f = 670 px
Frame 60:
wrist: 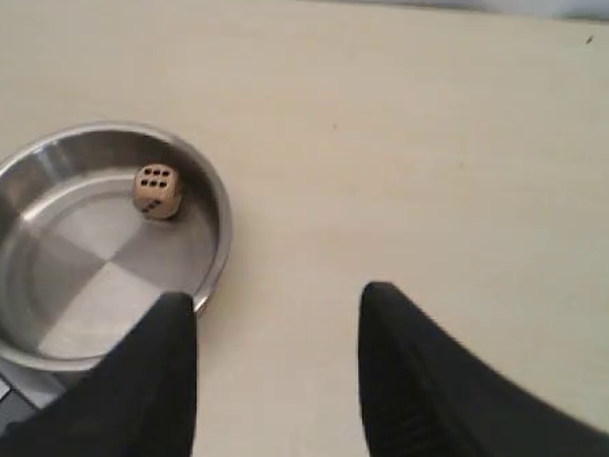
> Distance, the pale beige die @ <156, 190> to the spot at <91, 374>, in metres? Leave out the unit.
0.367
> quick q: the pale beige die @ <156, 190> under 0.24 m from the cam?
No.
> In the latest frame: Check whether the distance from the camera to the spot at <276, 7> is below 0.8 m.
Yes.
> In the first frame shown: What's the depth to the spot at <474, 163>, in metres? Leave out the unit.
0.499
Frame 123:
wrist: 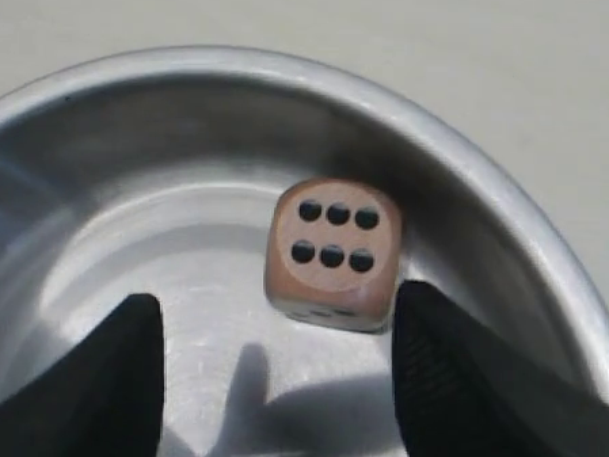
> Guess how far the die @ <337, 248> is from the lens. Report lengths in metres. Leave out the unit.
0.145
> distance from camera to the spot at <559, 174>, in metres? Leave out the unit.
0.181
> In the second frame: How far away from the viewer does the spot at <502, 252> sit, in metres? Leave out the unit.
0.134
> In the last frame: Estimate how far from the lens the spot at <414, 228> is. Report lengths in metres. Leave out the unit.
0.157
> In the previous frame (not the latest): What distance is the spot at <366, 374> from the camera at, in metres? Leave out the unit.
0.115
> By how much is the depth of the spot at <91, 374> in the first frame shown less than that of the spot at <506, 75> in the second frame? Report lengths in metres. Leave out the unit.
0.103
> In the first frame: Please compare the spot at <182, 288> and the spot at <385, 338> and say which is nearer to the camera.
spot at <385, 338>
